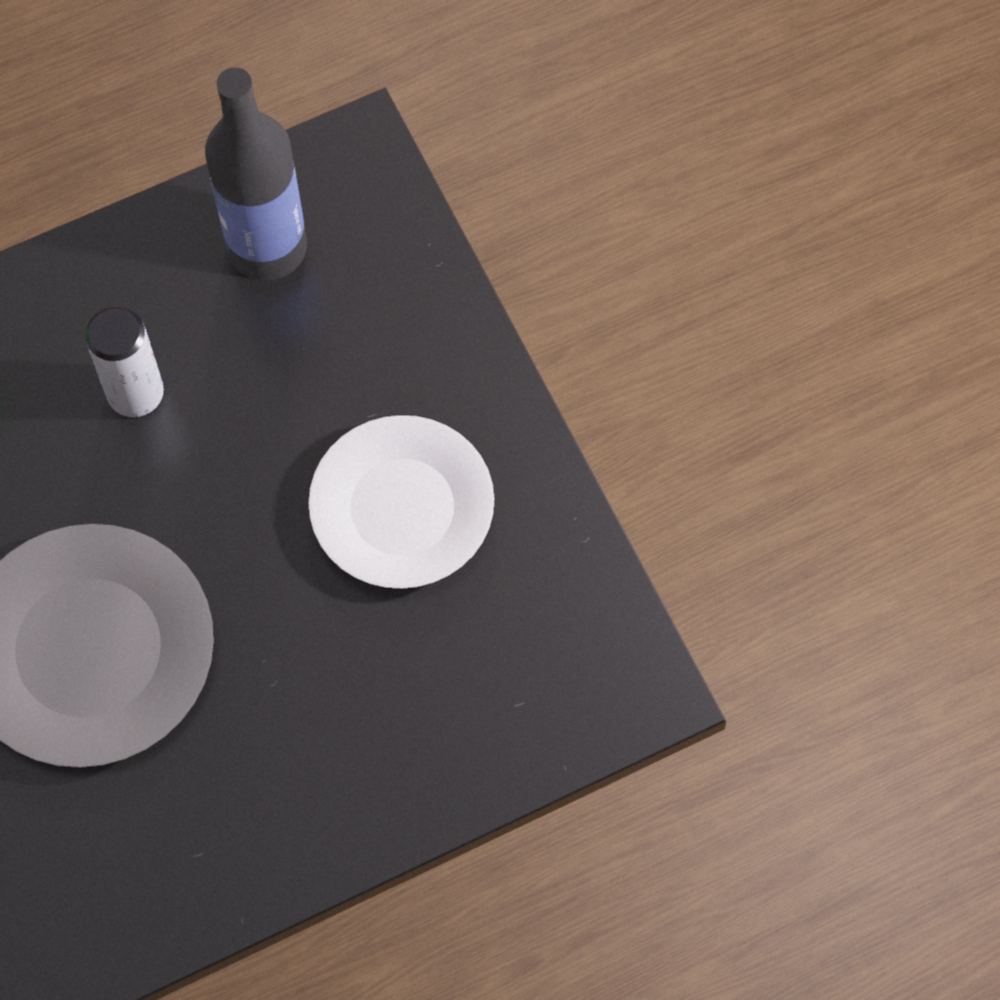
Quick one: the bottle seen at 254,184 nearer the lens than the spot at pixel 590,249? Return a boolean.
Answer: True
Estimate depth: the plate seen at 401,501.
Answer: Around 2.40 m.
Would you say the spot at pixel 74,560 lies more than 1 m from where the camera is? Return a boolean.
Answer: True
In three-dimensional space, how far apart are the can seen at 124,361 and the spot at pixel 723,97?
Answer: Close to 1.24 m.
